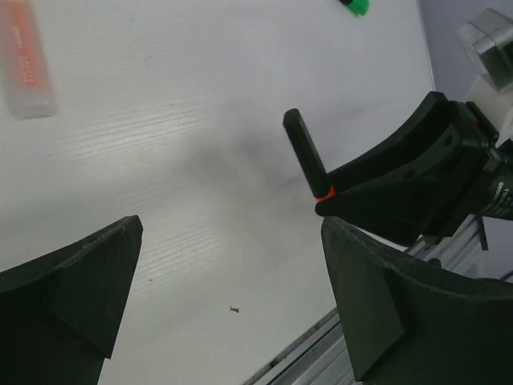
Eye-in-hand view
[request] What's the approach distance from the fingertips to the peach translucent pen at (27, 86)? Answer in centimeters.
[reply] Around 10.6 centimeters
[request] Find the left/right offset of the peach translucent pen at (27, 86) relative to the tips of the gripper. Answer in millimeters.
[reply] Left by 137 millimeters
